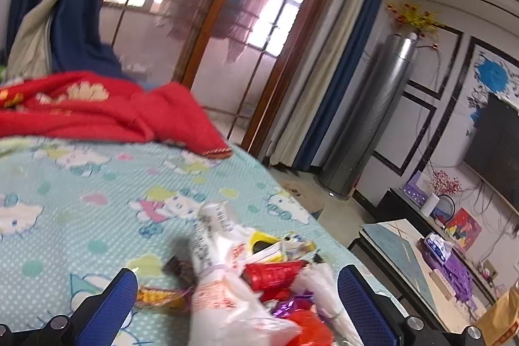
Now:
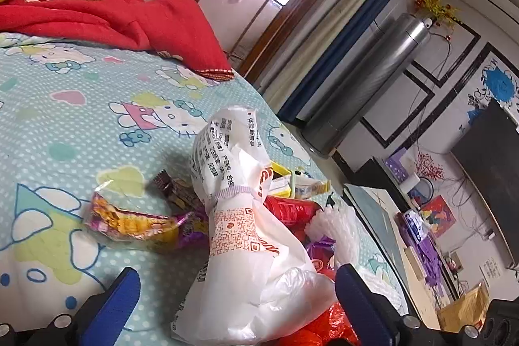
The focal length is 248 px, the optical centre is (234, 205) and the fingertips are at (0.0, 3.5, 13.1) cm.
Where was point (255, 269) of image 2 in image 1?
[215, 320]
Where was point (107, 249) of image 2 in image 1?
[137, 315]
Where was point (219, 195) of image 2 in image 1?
[201, 273]
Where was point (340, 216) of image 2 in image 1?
[316, 273]
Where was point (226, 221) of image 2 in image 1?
[199, 291]
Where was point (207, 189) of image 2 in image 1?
[196, 269]
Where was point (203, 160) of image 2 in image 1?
[191, 250]
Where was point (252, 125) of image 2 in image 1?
[222, 217]
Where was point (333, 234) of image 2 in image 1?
[312, 288]
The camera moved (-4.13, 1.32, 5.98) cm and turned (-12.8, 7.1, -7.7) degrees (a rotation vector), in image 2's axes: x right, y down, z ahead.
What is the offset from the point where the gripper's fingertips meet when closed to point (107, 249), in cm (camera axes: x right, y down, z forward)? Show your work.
Same point in image 1: (137, 315)
Lens distortion: too large to triangulate
Depth by eye ≈ 12.7 cm
Right of the camera ≈ -7.3 cm
Down from the camera ≈ 2.6 cm
From the fingertips = (right, down, depth) − fingertips = (-7.3, 2.6, 12.7) − (0.0, 3.5, 13.1) = (-7.3, -0.9, -0.4) cm
If I closed now, would that point be between the fingertips? no
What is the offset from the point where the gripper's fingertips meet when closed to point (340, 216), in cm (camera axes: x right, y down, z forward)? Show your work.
Same point in image 1: (316, 273)
Lens distortion: small
Corrected for the turn = (316, 273) rotated by (12.8, -7.1, 7.7) degrees = (275, 223)
Disparity in x = 275 − 340 = -65 px
Pixels from centre = 275 − 234 = 41 px
Depth = (focal length × move right − pixels from centre × move ahead) / disparity = (248 × (-4.13) − 41 × 5.98) / (-65) = (-1024.24 − 245.18) / (-65) = -1269.42 / (-65) = 19.5 cm
Right of the camera ≈ 8.9 cm
Down from the camera ≈ 1.0 cm
From the fingertips = (right, down, depth) − fingertips = (8.9, 1.0, 19.5) − (0.0, 3.5, 13.1) = (8.9, -2.5, 6.4) cm
If I closed now, would that point be between the fingertips? no
